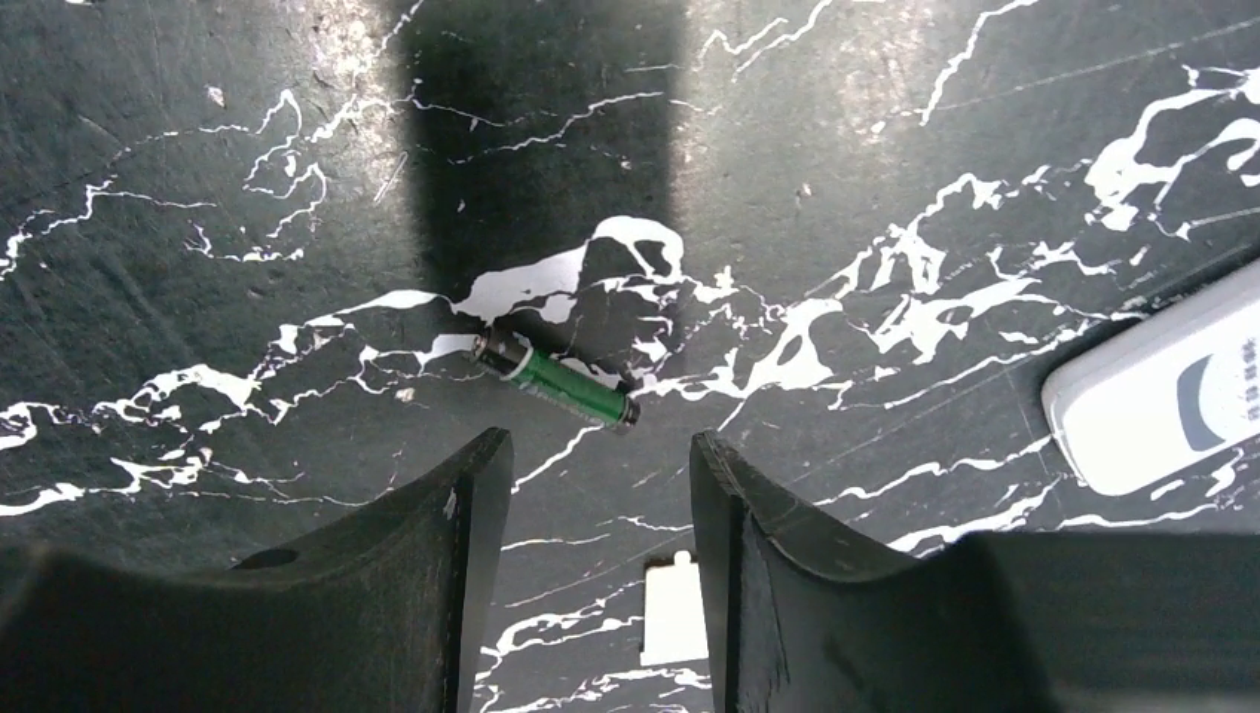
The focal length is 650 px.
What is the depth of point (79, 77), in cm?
10.6
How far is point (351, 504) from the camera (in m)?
0.176
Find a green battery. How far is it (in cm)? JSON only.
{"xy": [505, 355], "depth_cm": 14.3}
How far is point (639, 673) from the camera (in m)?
0.256
